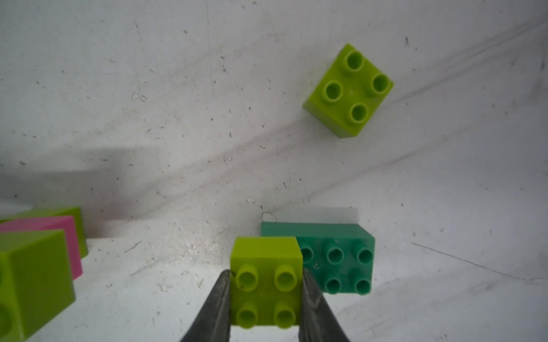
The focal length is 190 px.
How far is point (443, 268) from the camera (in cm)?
12.4
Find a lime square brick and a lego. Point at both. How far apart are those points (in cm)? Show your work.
Lime square brick: at (50, 213), depth: about 10.9 cm
Lego: at (347, 96), depth: about 9.5 cm
Gap across the image: about 17.3 cm
Depth gap = 10.9 - 9.5 = 1.4 cm
Total distance = sqrt(gap across the image^2 + depth gap^2) = sqrt(17.3^2 + 1.4^2) = 17.4 cm
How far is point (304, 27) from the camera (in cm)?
10.9
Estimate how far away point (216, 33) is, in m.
0.109
